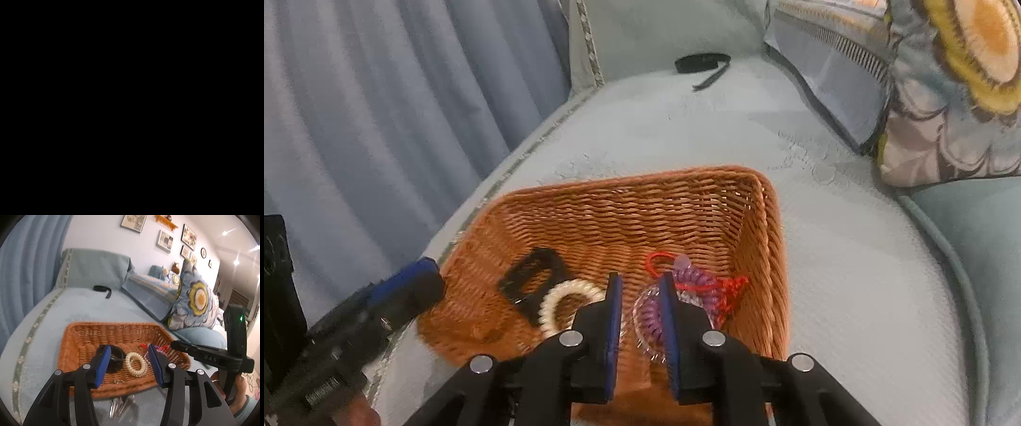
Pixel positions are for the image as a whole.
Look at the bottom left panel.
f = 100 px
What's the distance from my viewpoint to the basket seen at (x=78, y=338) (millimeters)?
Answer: 241 mm.
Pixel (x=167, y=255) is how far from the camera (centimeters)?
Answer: 127.9 cm, roughly.
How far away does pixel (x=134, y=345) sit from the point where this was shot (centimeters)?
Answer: The camera is 30.3 cm from pixel (x=134, y=345).
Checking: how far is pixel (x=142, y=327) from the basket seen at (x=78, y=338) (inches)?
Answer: 7.7 in
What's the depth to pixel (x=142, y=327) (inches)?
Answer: That's 12.5 in.
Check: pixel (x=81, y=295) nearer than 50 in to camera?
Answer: yes
